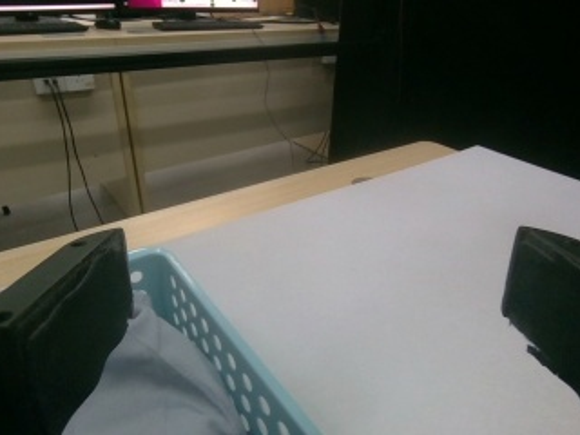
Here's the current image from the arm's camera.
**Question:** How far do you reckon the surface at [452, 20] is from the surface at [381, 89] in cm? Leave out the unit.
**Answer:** 32

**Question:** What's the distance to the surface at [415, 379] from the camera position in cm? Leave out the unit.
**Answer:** 28

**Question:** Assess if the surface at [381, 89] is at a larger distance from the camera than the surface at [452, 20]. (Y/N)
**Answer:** Y

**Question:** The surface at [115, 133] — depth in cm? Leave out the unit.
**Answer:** 135

